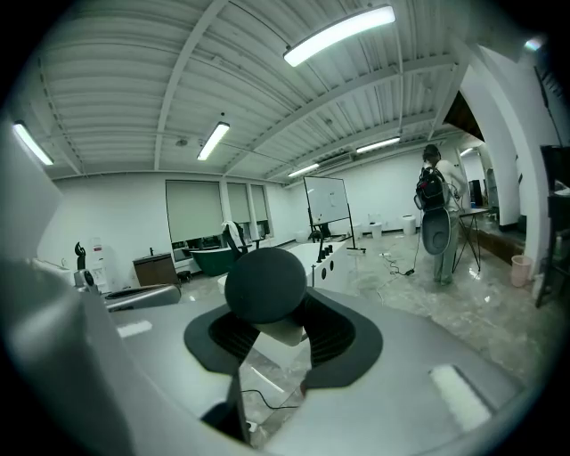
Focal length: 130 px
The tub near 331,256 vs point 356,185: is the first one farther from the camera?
No
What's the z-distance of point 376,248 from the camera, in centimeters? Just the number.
290
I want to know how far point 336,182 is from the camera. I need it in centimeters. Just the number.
279
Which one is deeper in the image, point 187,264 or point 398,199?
point 398,199
